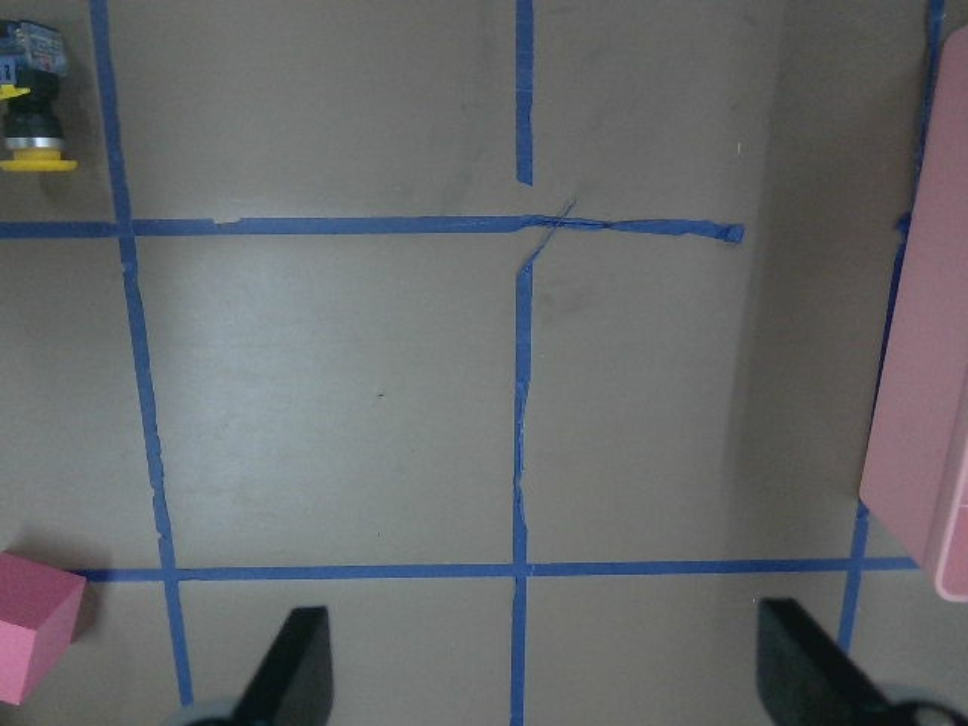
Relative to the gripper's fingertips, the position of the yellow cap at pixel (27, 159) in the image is higher.
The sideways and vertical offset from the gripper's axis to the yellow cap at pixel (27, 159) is 0.270 m left and 0.148 m up.
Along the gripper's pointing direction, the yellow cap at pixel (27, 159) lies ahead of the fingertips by 0.243 m.
